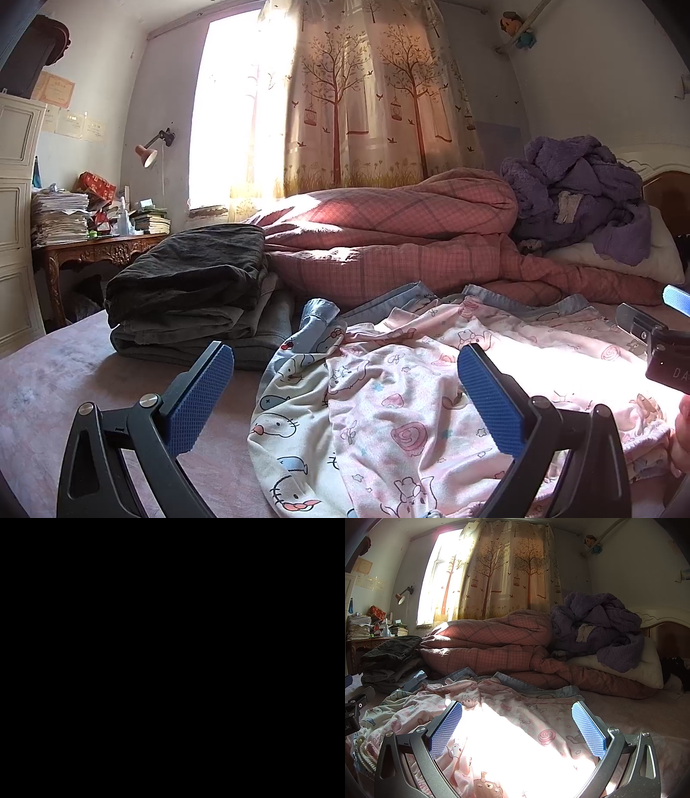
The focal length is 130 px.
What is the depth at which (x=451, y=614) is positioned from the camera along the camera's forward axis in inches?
47.81

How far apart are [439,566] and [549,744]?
6.618ft

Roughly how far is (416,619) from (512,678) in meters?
1.619

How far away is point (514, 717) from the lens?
0.805 feet

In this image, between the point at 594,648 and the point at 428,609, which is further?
the point at 428,609

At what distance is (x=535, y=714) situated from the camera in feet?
0.844

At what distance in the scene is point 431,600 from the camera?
48.73 inches

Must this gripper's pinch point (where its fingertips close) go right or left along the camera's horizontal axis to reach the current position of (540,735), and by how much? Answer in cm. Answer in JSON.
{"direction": "right", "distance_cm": 3.6}

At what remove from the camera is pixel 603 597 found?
0.452m

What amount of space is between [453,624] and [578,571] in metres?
1.721

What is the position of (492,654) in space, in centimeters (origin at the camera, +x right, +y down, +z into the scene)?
(-8.8, -3.2, 46.9)

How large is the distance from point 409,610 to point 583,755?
2021 millimetres

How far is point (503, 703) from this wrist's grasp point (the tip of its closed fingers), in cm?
18.8

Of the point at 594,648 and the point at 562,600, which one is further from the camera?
the point at 562,600

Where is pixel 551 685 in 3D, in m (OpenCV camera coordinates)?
(0.121, 0.075, 0.448)

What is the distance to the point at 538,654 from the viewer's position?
1.695ft

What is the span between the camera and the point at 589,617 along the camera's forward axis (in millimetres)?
490

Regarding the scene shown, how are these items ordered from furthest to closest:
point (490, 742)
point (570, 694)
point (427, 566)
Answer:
1. point (427, 566)
2. point (570, 694)
3. point (490, 742)

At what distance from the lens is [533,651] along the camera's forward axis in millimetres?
534

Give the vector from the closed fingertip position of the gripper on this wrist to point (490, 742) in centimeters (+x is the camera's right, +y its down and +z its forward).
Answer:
(-3.9, 7.8, 3.5)

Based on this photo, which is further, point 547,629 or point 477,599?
point 477,599

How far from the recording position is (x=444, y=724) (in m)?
0.076

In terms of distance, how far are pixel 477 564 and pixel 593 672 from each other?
1.609m

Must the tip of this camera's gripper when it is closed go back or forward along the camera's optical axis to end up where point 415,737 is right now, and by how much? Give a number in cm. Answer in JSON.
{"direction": "back", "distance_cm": 7.7}

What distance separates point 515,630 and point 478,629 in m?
0.156

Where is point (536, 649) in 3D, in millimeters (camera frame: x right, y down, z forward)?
(79, -55, 540)

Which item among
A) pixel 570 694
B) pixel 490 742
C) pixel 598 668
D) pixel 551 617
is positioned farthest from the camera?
pixel 551 617
